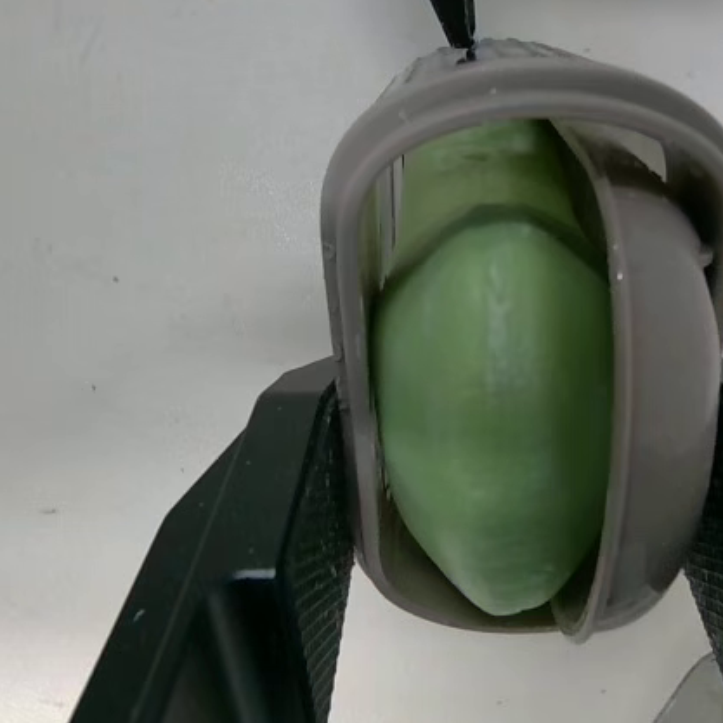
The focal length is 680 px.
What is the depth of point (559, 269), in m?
0.06
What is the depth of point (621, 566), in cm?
6.5
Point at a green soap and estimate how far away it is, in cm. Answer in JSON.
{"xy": [493, 347], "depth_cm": 6.2}
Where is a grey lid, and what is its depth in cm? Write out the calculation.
Pixel: (673, 234)
Endpoints: (330, 311), (719, 368)
Apparent size = √((719 - 330)² + (368 - 311)²) = 393 px
Actual size ≈ 3.9 cm
Distance = focal length · actual size / apparent size = 680 · 3.9 / 393 = 6.7 cm
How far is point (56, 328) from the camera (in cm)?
12.2
